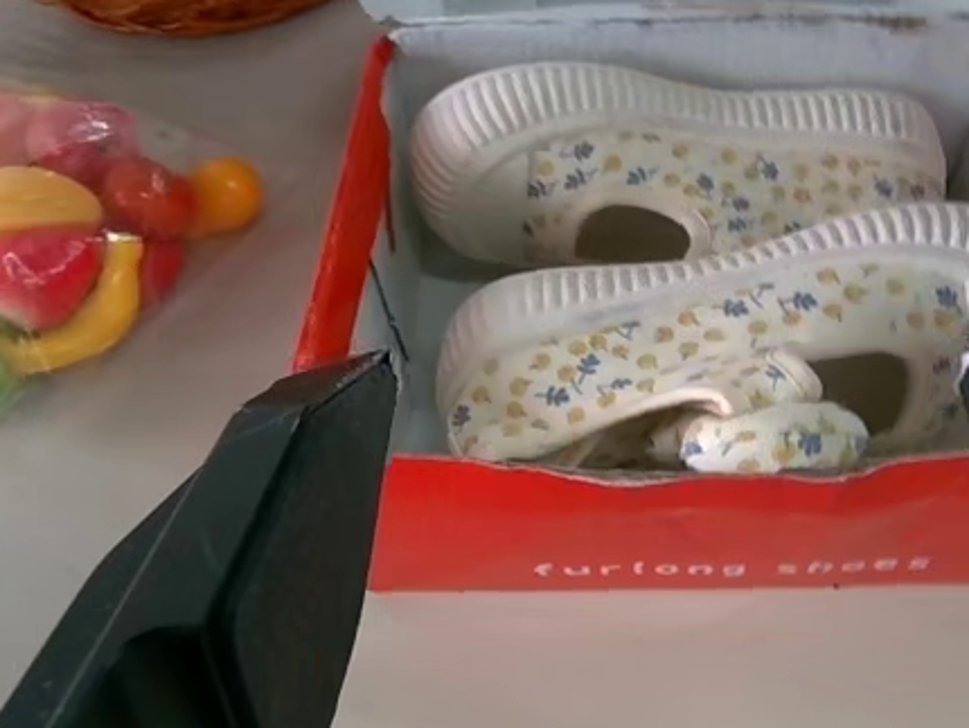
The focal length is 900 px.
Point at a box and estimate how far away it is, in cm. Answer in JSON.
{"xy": [927, 32], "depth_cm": 25.4}
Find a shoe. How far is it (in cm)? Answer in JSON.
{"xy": [546, 163], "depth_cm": 23.7}
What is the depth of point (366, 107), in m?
0.235
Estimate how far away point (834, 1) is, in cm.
25.6
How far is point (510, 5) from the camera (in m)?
0.249
